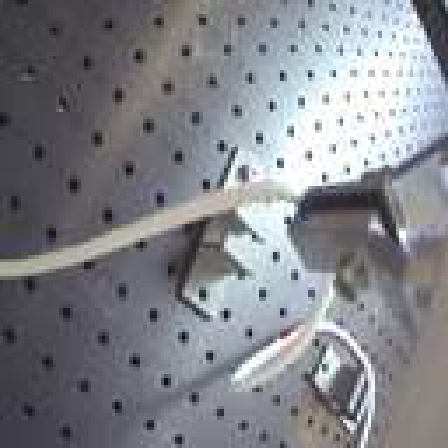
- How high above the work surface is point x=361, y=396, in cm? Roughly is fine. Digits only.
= 3
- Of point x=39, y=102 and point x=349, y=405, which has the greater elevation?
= point x=349, y=405
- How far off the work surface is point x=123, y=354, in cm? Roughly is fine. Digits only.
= 0
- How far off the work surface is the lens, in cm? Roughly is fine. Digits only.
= 21
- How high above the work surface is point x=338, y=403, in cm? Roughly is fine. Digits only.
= 2
